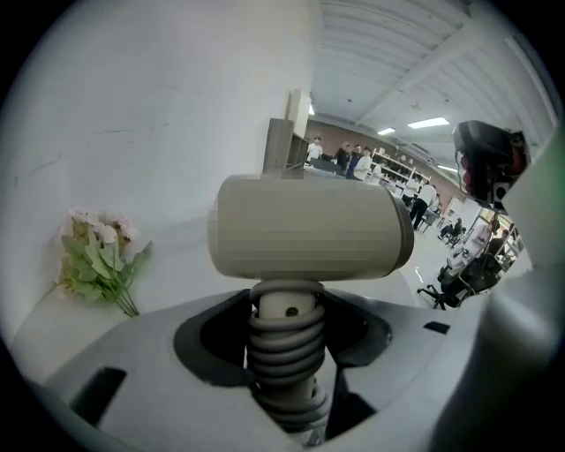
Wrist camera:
### Is pixel x=318, y=162 out past 1 metre from the camera?
Options: No | Yes
Yes

### From this vantage point, how far off is pixel x=312, y=305?
Options: 0.312 metres | 0.071 metres | 0.655 metres | 0.149 metres
0.071 metres

### Camera-to-pixel x=404, y=259 range?
Options: 0.018 metres | 0.062 metres | 0.033 metres
0.062 metres

### Can you tell if pixel x=181, y=139 is closer to the camera than pixel x=302, y=131?
Options: Yes | No
Yes

### How far into the scene is pixel x=176, y=132, counting from the camera?
Options: 0.223 metres | 0.102 metres
0.223 metres

### Estimate how far from the lens pixel x=244, y=110 is.
Options: 0.142 metres | 0.413 metres | 0.242 metres
0.413 metres

### Please determine how far apart pixel x=318, y=162 and pixel x=244, y=110 are.
Options: 3.349 metres | 1.623 metres
3.349 metres

